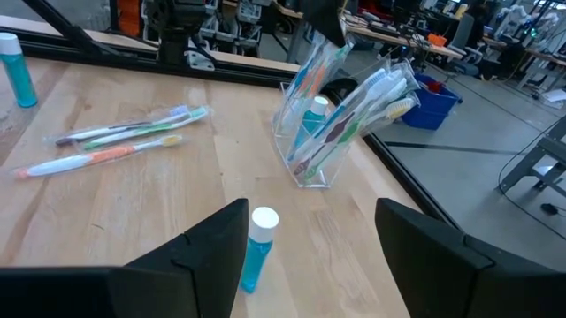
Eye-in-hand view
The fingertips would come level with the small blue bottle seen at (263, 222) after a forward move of 0.099m.
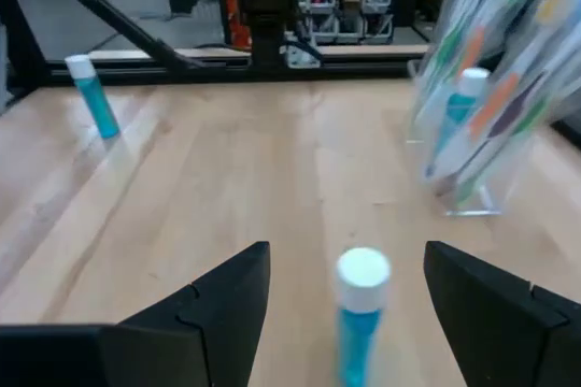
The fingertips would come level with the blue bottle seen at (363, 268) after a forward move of 0.034m.
